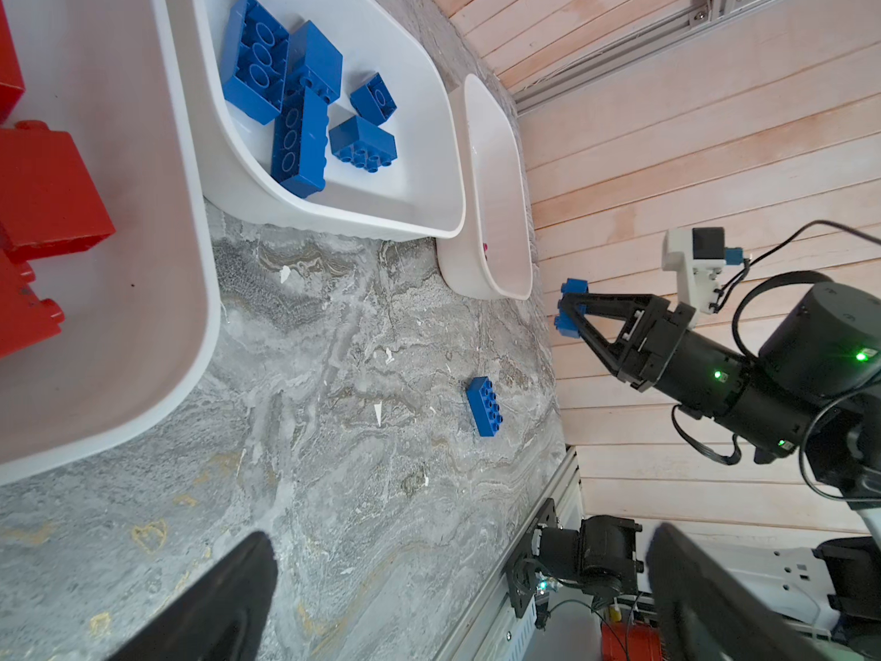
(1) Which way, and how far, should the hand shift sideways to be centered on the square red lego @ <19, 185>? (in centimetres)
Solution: 15.7 centimetres to the left
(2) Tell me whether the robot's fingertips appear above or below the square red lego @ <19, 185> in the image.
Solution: below
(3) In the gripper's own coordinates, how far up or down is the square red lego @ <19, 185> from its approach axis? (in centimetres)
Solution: 6.9 centimetres up
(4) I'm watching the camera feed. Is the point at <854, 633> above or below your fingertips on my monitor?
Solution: below
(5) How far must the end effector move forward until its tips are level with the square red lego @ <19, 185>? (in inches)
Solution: 3.4 inches
